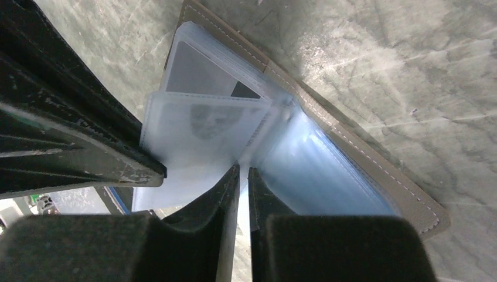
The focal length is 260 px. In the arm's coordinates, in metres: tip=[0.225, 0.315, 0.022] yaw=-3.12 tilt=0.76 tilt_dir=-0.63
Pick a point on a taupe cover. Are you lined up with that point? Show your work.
Taupe cover: pixel (421, 211)
Spot straight below the gripper: (253, 165)
Offset right in the picture ≈ 0.087 m
Offset up in the picture ≈ 0.008 m (measured in the arm's xy plane; from this camera angle, the point appears below the landing spot)
Picture right, in the arm's axes = (cos(yaw), sin(yaw)) = (cos(-3.12), sin(-3.12)) = (-1.000, -0.022)
Picture up, in the arm's axes = (-sin(yaw), cos(yaw)) = (0.022, -1.000)
Move = offset right * picture right + offset up * picture up = 0.087 * (-1.000, -0.022) + 0.008 * (0.022, -1.000) = (-0.087, -0.010) m
New position = tip + move = (0.225, 0.315) + (-0.087, -0.010) = (0.138, 0.305) m
Distance to move = sqrt((-0.087)^2 + (-0.010)^2) = 0.088 m
Lined up (within 0.02 m)? 0.088 >= 0.02, so no
